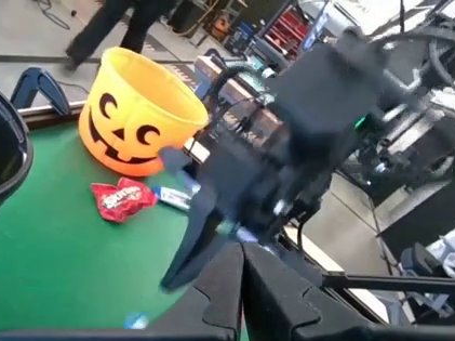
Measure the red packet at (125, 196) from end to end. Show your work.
Actual size ≈ 7.0 cm
Edges: (97, 207), (147, 188)
Size in the image = sqrt((147 - 97)^2 + (207 - 188)^2) = 53 px
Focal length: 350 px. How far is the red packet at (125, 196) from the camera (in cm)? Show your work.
Depth = focal length * actual size / size in the image = 350 * 7.0 / 53 = 46.2 cm
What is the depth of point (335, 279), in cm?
63.6
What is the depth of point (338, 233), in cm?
350.5
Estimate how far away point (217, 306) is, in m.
0.065
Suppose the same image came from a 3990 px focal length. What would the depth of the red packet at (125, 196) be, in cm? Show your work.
Depth = focal length * actual size / size in the image = 3990 * 7.0 / 53 = 527.0 cm
